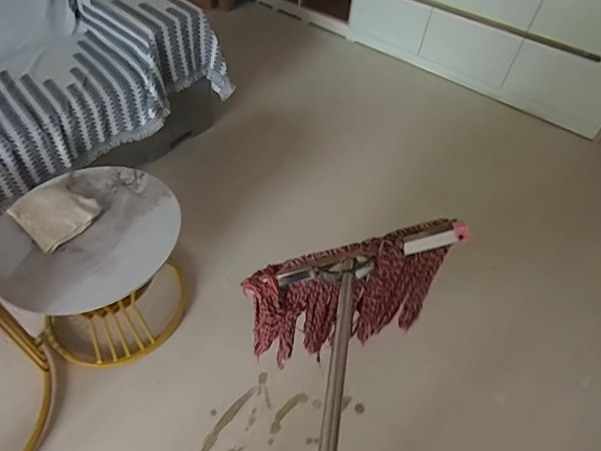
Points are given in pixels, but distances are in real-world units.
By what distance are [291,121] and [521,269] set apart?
1055 mm

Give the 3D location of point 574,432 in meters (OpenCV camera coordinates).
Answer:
(0.725, 0.551, 1.270)

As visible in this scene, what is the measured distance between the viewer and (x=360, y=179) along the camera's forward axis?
184.6 centimetres

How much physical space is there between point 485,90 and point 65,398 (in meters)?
2.150

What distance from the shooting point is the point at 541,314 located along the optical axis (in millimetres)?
1492

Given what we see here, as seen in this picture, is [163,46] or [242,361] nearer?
[242,361]

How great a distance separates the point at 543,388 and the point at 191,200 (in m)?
1.265

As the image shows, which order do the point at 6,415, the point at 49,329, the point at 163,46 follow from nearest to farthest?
the point at 6,415
the point at 49,329
the point at 163,46

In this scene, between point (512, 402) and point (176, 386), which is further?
point (512, 402)

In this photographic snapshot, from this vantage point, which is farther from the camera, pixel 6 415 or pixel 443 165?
pixel 443 165

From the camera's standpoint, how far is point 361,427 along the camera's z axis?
3.863 feet

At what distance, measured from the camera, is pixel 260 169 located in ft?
5.836

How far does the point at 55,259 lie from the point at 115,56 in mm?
810

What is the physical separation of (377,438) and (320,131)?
1196mm

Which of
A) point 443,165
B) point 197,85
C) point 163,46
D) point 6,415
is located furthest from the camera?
point 443,165

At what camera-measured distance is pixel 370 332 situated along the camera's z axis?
1.004 meters

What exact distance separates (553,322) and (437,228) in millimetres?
910

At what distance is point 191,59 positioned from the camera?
1.574m

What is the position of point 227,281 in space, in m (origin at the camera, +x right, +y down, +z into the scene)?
(-0.238, 0.177, 1.382)

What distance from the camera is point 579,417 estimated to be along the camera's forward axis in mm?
1289

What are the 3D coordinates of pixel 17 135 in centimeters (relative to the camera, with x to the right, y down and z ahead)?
(-88.8, -28.1, 127.2)

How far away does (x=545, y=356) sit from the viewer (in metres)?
1.397

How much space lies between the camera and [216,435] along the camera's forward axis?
1.136 metres
